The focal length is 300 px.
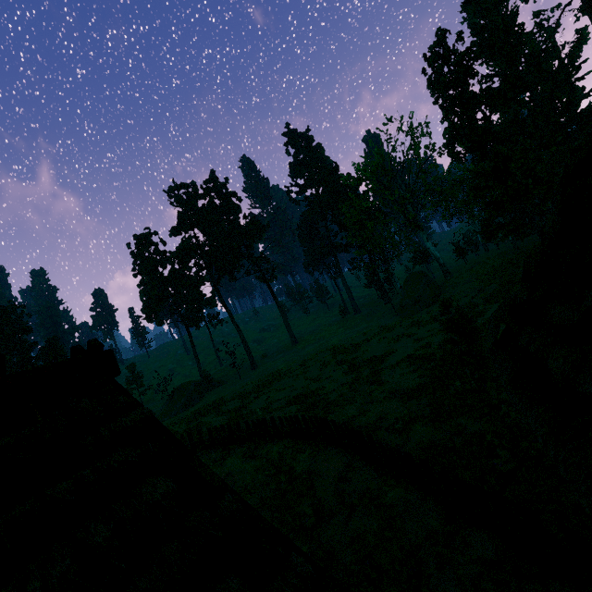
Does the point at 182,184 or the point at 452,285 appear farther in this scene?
the point at 182,184

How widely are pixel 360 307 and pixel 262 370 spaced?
32369 mm

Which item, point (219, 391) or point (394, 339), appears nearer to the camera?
point (394, 339)

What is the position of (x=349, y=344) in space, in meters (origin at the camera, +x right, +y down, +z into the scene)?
(6.28, 5.74, 34.97)

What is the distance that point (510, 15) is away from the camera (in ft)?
158

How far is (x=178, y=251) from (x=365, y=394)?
39186mm

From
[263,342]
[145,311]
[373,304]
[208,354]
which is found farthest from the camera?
[208,354]

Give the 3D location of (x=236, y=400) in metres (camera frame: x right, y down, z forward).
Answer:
(-6.33, 11.13, 31.39)

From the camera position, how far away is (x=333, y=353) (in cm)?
3356

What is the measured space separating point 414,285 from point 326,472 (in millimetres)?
33414

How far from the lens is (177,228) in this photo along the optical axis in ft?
173

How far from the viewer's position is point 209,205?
5681 cm

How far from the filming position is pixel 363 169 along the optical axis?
4241 cm

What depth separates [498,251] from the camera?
41094mm

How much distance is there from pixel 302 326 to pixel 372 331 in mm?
35489

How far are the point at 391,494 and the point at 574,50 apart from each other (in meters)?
56.7

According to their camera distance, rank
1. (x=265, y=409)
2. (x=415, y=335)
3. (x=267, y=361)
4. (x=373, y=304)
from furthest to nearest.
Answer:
1. (x=373, y=304)
2. (x=267, y=361)
3. (x=415, y=335)
4. (x=265, y=409)

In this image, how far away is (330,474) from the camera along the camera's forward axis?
11211 millimetres

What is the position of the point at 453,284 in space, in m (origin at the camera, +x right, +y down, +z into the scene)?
(20.10, -1.47, 37.72)

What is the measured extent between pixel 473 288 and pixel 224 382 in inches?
1550

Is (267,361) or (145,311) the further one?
(267,361)

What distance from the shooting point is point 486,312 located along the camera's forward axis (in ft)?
77.6

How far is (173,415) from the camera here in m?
38.1
